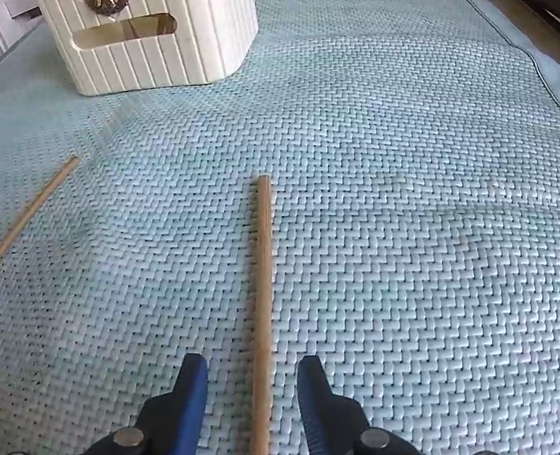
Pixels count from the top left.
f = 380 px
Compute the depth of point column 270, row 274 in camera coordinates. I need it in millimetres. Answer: Approximately 172mm.
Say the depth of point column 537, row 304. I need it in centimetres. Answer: I'd say 15.0cm.
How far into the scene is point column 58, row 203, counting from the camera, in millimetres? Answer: That's 217mm.
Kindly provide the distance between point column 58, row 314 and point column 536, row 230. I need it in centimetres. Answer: roughly 25.6cm
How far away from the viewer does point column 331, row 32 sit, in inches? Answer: 13.1in.
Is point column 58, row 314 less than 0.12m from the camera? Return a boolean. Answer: false
